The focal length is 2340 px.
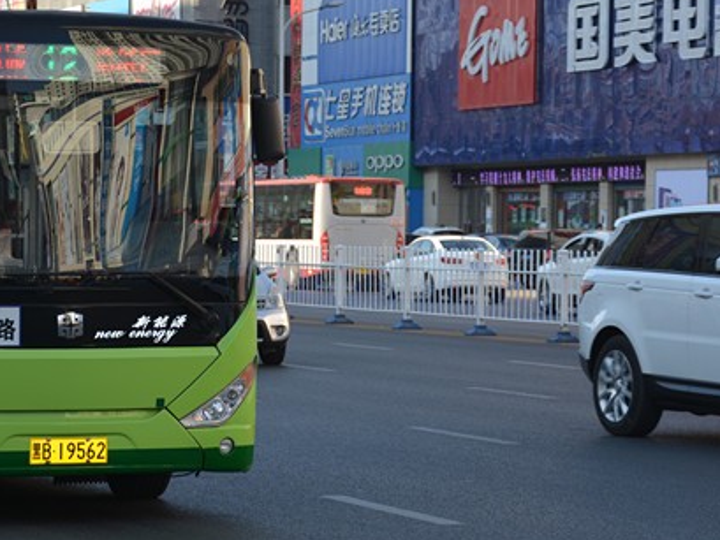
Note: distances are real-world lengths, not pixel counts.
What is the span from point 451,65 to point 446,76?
19.8 inches

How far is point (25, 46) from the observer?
40.0 ft

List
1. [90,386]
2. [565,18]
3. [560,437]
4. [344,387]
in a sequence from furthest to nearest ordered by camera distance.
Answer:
[565,18] → [344,387] → [560,437] → [90,386]

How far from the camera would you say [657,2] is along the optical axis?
63561 millimetres

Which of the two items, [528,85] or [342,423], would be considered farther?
[528,85]

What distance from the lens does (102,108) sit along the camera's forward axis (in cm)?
1226

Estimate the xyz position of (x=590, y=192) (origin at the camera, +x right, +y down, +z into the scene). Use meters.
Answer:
(6.81, -2.29, 69.67)

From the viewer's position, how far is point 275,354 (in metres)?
27.2

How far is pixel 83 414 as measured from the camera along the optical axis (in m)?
12.1

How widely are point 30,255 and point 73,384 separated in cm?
70

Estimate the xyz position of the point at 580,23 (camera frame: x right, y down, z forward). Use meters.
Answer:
(6.32, -7.09, 67.80)

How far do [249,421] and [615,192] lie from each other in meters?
56.3

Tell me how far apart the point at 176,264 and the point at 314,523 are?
1.56 m

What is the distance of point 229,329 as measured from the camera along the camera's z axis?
1245cm

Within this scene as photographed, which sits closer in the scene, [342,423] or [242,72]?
[242,72]

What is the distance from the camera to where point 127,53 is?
1238 centimetres

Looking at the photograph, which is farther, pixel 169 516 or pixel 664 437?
pixel 664 437

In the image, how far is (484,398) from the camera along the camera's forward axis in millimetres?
22262

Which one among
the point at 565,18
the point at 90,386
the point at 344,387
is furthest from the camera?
the point at 565,18

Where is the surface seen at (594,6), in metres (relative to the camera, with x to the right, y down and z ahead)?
(6.63, -7.49, 66.81)

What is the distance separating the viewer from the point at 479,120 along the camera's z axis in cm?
7367

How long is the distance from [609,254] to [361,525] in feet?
23.1

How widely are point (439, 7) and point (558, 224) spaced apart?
355 inches
